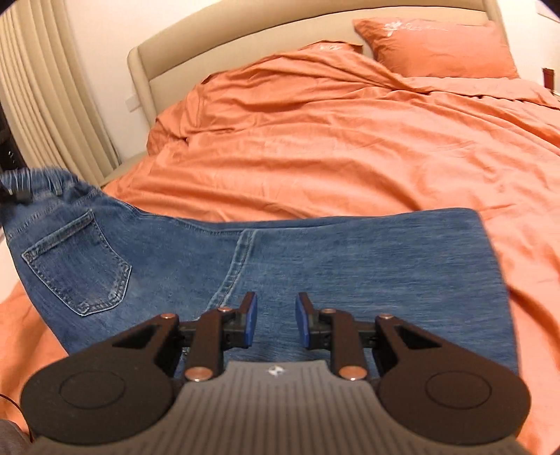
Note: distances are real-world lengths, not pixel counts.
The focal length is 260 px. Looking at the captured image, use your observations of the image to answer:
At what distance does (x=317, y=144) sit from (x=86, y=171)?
56.07 inches

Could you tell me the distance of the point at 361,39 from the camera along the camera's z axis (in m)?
0.807

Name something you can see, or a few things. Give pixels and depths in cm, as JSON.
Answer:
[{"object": "beige padded headboard", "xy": [174, 46], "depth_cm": 98.5}, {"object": "rumpled orange duvet", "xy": [333, 140], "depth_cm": 47.5}]

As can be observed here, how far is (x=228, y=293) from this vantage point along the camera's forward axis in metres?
0.268

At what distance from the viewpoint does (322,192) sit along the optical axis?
352 mm

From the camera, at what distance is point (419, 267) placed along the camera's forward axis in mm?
218

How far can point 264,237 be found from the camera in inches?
12.59

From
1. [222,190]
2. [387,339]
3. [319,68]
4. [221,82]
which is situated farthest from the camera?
[221,82]

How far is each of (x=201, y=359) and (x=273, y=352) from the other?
0.143 metres

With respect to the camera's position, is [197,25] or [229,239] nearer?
[229,239]

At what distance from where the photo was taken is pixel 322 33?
0.841 metres

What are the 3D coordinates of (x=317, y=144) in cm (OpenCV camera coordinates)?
(7.9, -17.5, 48.0)

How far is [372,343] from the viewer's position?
0.086 meters

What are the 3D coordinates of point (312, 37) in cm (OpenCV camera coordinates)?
(15.1, -82.6, 85.9)

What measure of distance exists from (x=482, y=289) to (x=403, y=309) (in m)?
0.079

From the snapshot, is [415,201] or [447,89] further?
[447,89]

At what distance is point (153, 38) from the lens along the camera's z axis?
0.965 metres

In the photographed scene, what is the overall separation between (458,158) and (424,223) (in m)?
0.173
